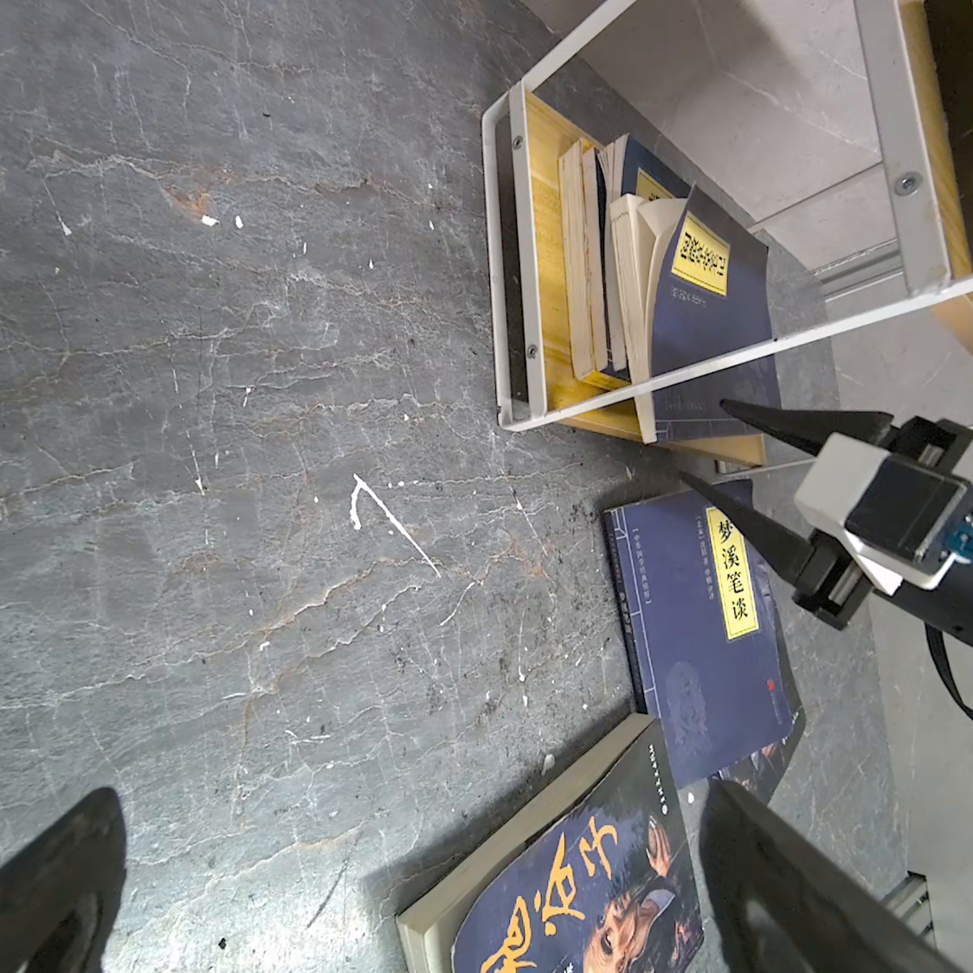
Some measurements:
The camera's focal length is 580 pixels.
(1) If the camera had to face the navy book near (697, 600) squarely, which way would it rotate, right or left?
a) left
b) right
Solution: b
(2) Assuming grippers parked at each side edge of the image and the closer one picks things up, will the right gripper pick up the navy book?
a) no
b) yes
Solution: b
